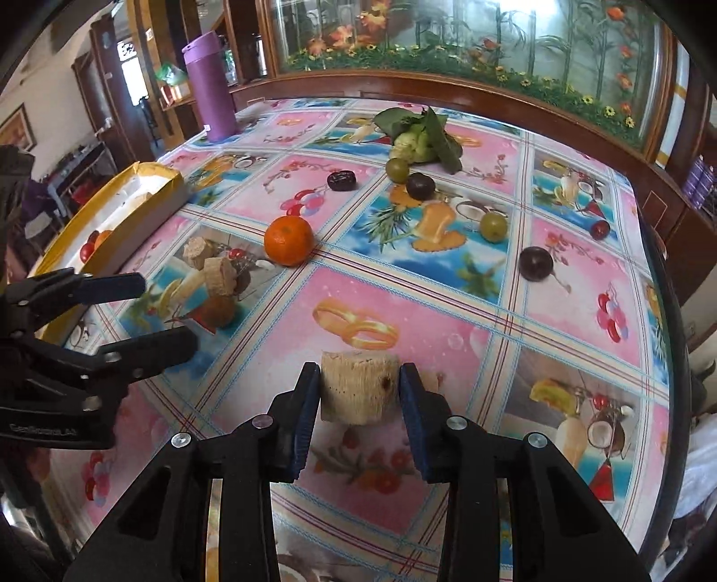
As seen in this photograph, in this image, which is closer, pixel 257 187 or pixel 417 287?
pixel 417 287

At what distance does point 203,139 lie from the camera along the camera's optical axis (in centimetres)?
41.9

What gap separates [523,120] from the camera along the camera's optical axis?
742mm

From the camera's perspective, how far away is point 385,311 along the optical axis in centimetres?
16.8

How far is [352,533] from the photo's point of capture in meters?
0.096

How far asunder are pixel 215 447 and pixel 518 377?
154mm

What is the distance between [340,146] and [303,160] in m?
0.056

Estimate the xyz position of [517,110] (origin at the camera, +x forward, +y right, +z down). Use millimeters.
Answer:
(723, 608, -710)

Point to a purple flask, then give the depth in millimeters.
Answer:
(211, 85), 315 millimeters

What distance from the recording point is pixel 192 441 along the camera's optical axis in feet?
0.198

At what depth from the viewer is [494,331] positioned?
154 mm

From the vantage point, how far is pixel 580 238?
20.2 centimetres

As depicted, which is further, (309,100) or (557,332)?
(309,100)

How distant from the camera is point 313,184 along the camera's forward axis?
259 mm

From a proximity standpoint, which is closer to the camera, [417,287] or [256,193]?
[417,287]

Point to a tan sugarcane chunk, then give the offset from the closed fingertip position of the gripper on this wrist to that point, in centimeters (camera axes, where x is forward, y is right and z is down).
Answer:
(358, 390), offset (-2.1, 0.0, 0.1)

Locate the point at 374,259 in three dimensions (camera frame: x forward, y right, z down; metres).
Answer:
(0.193, 0.013, -0.028)

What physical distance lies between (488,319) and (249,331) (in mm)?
152

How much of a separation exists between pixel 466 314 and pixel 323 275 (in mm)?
98
